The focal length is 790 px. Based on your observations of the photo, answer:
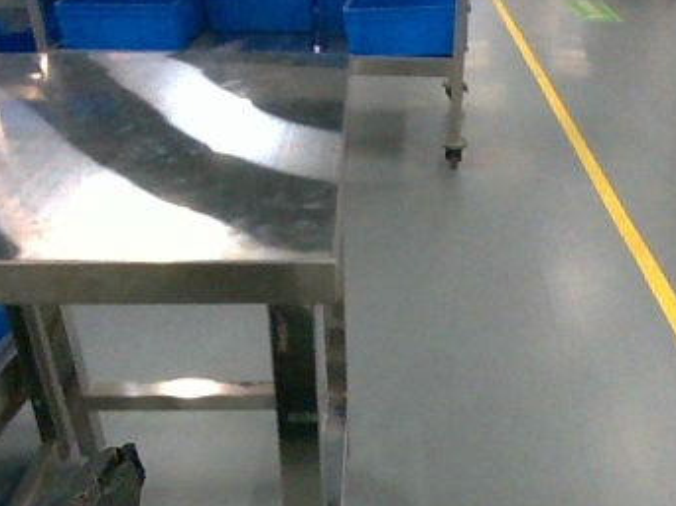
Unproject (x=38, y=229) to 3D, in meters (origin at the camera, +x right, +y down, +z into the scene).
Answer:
(-0.239, -0.018, 0.647)

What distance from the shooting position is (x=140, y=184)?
0.723 metres

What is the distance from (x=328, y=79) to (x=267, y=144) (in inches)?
9.65

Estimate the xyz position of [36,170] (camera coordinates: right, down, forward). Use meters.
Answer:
(-0.282, -0.077, 0.759)

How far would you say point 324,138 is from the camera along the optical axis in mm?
823

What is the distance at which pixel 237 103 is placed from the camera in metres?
0.932

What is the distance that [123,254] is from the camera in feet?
1.974

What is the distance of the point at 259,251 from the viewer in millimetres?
600

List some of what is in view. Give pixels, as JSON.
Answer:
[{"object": "floor", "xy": [564, 394]}]

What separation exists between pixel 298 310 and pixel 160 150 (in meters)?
0.280

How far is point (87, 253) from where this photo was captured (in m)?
0.603

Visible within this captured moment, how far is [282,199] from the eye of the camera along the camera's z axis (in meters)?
0.684

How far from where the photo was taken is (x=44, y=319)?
1.307m
